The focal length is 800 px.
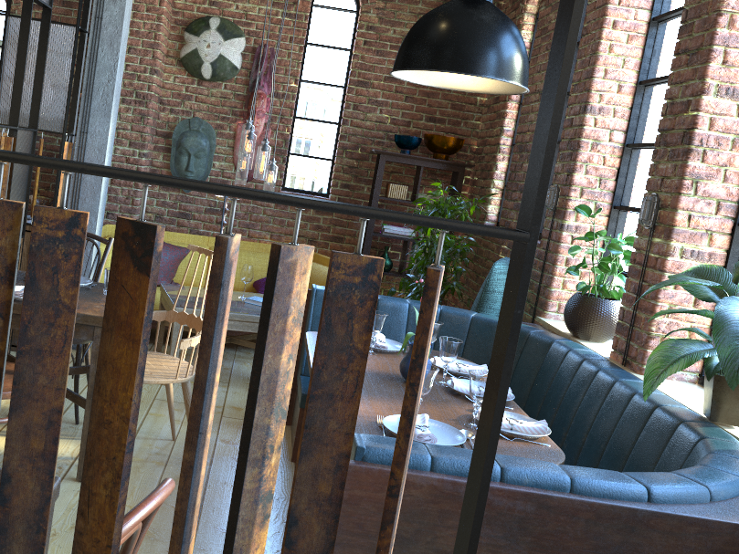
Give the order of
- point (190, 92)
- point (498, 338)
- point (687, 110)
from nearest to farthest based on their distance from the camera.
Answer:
1. point (498, 338)
2. point (687, 110)
3. point (190, 92)

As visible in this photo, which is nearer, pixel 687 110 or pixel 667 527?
pixel 667 527

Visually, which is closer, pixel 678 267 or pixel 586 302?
pixel 678 267

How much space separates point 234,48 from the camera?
642 centimetres

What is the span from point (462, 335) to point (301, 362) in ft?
2.83

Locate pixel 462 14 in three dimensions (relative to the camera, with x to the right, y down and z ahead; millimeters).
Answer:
(329, -947, 2931)

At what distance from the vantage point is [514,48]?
2.95 meters

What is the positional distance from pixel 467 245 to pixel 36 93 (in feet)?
9.85

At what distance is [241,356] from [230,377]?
2.00 feet

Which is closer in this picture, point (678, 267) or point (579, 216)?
point (678, 267)

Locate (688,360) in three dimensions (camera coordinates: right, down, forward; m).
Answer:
(1.01, 0.27, 2.74)

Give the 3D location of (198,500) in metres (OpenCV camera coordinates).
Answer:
(-0.20, 0.26, 0.94)

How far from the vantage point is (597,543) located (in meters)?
2.02

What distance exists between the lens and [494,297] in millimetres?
4681

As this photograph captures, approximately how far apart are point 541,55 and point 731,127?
7.51 feet

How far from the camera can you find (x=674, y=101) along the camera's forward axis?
3.57 meters

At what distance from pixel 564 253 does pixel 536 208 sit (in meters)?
3.88

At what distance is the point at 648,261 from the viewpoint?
359 centimetres

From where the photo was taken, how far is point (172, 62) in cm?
649

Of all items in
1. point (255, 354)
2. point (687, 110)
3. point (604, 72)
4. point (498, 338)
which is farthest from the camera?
point (604, 72)

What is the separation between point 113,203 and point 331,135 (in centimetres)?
192

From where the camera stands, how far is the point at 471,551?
3.08ft

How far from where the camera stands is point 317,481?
93 centimetres
